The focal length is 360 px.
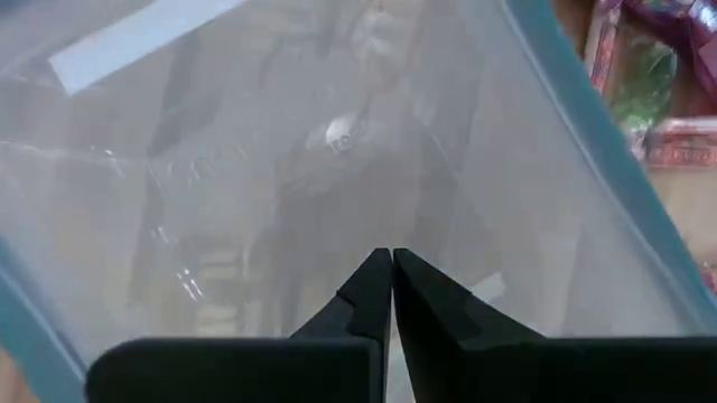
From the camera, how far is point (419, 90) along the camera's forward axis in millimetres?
185

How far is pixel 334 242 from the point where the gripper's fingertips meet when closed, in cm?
7.6

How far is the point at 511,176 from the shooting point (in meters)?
0.188

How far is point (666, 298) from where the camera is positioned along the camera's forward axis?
0.188 meters

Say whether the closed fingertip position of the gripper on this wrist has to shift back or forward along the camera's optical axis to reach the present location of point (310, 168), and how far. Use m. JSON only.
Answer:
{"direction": "forward", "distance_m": 0.072}

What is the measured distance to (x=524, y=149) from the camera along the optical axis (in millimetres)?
188

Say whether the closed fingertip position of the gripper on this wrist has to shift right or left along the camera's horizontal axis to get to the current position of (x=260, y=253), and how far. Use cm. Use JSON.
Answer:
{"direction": "left", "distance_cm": 6.0}

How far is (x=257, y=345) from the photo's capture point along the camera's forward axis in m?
0.035

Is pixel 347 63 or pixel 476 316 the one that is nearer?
pixel 476 316

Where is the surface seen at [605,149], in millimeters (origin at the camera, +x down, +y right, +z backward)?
(-28, 126, -186)

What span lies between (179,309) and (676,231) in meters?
0.259

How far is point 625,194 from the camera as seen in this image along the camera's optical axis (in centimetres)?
18.8

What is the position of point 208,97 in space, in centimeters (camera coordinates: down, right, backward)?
(-5.2, -7.5, -17.9)

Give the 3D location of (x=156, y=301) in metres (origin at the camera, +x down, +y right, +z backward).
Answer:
(0.048, -0.100, -0.176)

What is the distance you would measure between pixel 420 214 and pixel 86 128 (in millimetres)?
169

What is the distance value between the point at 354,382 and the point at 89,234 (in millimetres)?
191

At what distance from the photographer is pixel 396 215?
18.5 cm

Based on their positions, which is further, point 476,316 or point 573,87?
point 573,87

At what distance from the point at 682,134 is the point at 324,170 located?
18.4 centimetres

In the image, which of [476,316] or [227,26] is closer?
[476,316]

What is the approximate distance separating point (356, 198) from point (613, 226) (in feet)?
0.443

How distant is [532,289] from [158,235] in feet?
0.626

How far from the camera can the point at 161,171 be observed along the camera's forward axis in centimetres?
17.6

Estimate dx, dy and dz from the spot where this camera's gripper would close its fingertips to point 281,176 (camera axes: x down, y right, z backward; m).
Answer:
(-0.033, -0.050, -0.071)

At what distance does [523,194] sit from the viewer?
0.616ft
